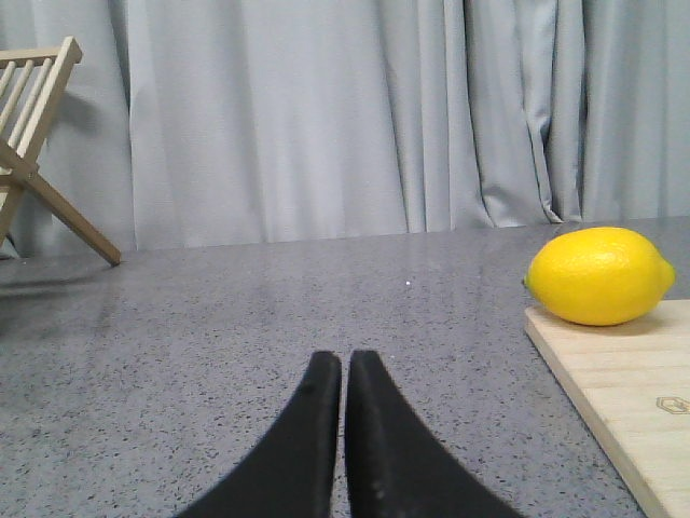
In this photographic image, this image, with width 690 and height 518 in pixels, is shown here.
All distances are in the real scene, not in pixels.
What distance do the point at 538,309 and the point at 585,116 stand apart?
0.393 m

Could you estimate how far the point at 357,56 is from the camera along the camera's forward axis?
0.672m

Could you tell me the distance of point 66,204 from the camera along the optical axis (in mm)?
572

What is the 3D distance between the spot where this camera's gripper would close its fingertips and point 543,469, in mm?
196

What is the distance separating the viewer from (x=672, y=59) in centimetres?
71.3

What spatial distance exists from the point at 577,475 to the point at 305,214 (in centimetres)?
53.1

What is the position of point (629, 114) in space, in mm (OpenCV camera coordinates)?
(373, -161, 707)

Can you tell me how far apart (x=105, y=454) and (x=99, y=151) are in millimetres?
499

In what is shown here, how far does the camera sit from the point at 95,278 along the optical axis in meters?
0.634

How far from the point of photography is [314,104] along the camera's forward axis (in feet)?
2.310

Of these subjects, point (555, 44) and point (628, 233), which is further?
point (555, 44)

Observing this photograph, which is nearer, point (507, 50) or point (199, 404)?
point (199, 404)

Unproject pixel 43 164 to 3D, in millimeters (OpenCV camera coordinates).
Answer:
(-398, -96, 707)

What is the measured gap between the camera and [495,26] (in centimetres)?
64.8

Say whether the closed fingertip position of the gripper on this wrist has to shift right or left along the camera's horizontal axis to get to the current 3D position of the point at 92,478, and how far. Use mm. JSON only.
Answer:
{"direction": "left", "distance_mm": 134}

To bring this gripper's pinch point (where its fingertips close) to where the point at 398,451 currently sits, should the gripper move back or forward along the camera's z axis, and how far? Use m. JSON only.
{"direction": "back", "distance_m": 0.041}

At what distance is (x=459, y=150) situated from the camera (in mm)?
695

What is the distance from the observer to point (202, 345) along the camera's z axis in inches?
17.05

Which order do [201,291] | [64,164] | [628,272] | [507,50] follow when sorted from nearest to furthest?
1. [628,272]
2. [201,291]
3. [507,50]
4. [64,164]

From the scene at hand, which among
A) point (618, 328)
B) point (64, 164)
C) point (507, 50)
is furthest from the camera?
point (64, 164)

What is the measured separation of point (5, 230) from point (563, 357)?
1.558 feet

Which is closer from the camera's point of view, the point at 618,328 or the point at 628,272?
the point at 628,272

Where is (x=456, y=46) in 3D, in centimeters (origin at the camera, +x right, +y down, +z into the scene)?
(13.6, -23.4, 65.7)

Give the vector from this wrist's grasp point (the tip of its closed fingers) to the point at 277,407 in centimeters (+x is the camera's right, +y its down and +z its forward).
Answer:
(-4.3, 7.4, 22.0)

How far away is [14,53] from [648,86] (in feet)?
2.598

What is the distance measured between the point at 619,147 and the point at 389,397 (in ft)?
2.385

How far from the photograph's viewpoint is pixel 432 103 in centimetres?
68.2
